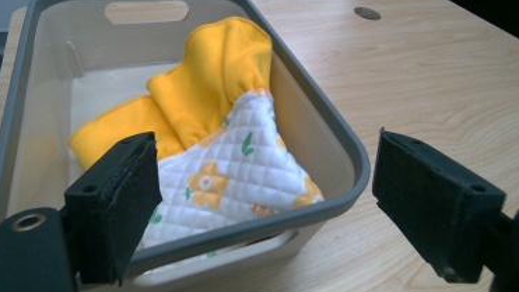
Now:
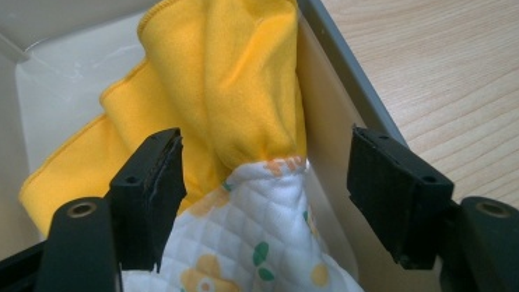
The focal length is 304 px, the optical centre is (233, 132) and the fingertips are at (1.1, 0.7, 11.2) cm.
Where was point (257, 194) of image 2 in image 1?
[247, 110]
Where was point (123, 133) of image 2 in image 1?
[160, 100]
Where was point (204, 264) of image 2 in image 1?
[206, 167]
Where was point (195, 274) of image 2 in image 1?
[198, 175]
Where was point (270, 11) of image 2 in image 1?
[258, 41]
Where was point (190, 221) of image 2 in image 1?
[198, 150]
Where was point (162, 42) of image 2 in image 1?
[200, 44]
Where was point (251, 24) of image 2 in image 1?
[248, 42]
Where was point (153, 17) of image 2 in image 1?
[195, 33]
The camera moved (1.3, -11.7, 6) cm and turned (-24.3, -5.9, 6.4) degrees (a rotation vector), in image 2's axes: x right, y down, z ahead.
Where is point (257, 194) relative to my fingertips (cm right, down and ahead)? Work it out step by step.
Same point in image 1: (247, 110)
Lens distortion: small
Corrected for the turn = (247, 110) rotated by (24.3, 5.9, -6.4) degrees = (272, -37)
Shift in y = -37 - 194 = -231 px
Pixels from centre = -37 - 132 = -169 px
Depth = (focal length * move down - pixels from centre * move ahead) / shift = (304 * (-11.7) - (-169) * 6) / (-231) = (-3556.8 - (-1014)) / (-231) = -2542.8 / (-231) = 11.0 cm
Right of the camera = (x - centre x) * depth / focal length = (257 - 233) * 11.0 / 304 = 0.9 cm
Down from the camera = (y - centre y) * depth / focal length = (194 - 132) * 11.0 / 304 = 2.2 cm
From the fingertips = (right, down, depth) - fingertips = (0.9, 2.2, 11.0) - (1.1, 0.7, 11.2) = (-0.2, 1.5, -0.2) cm
Would closing now pinch that exact spot? maybe
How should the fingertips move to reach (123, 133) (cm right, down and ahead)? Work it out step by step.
Same point in image 1: (160, 100)
Lens distortion: small
Corrected for the turn = (160, 100) rotated by (24.3, 5.9, -6.4) degrees = (174, -35)
Shift in y = -35 - 133 = -168 px
Pixels from centre = -35 - 132 = -167 px
Depth = (focal length * move down - pixels from centre * move ahead) / shift = (304 * (-11.7) - (-167) * 6) / (-168) = (-3556.8 - (-1002)) / (-168) = -2554.8 / (-168) = 15.2 cm
Right of the camera = (x - centre x) * depth / focal length = (123 - 233) * 15.2 / 304 = -5.5 cm
Down from the camera = (y - centre y) * depth / focal length = (133 - 132) * 15.2 / 304 = 0.0 cm
From the fingertips = (right, down, depth) - fingertips = (-5.5, 0.0, 15.2) - (1.1, 0.7, 11.2) = (-6.6, -0.7, 4.0) cm
Would closing now pinch that exact spot? no
